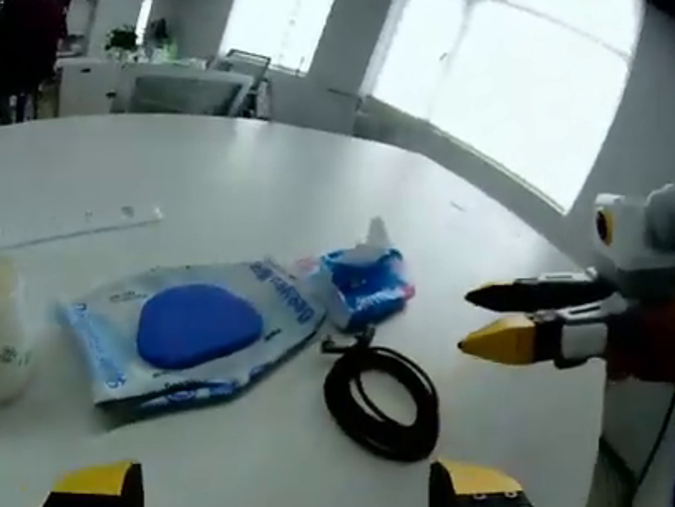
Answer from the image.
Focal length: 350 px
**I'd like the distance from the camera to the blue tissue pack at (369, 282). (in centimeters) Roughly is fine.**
38cm.

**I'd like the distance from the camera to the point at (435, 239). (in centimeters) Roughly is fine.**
58cm.

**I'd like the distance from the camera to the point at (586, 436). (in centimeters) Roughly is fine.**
31cm.

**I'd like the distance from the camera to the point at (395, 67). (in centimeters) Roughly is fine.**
260cm.

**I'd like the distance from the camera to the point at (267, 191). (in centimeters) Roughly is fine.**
52cm.

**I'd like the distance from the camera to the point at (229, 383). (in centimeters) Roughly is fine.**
23cm.

